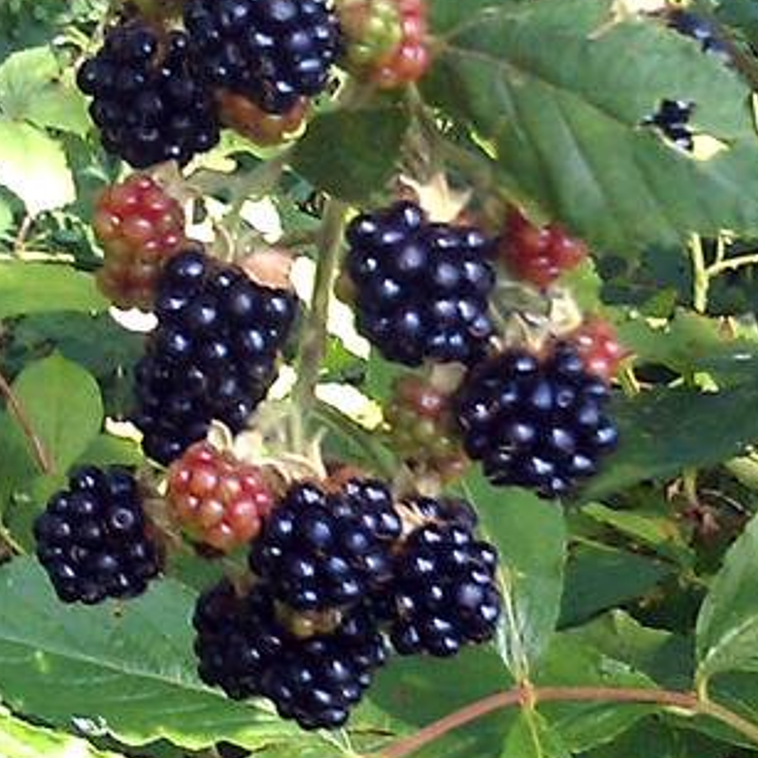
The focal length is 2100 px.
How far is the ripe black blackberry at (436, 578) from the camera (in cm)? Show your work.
Opposite edges: (438, 497), (438, 658)
True size ≈ 2.1 cm
Apparent size = 658 − 497 = 161 px
Distance = focal length × true size ÷ apparent size = 2100 × 2.1 ÷ 161 = 27.4 cm
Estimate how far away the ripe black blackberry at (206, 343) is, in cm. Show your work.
Opposite edges: (234, 265), (164, 466)
True size ≈ 2.8 cm
Apparent size = √((234 − 164)² + (466 − 265)²) = 213 px
Distance = focal length × true size ÷ apparent size = 2100 × 2.8 ÷ 213 = 27.6 cm
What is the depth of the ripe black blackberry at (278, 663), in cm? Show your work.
Opposite edges: (192, 624), (386, 661)
True size ≈ 2.6 cm
Apparent size = √((386 − 192)² + (661 − 624)²) = 197 px
Distance = focal length × true size ÷ apparent size = 2100 × 2.6 ÷ 197 = 27.7 cm
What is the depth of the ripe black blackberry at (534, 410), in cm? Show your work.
Opposite edges: (453, 418), (615, 418)
True size ≈ 2.1 cm
Apparent size = 615 − 453 = 162 px
Distance = focal length × true size ÷ apparent size = 2100 × 2.1 ÷ 162 = 27.2 cm
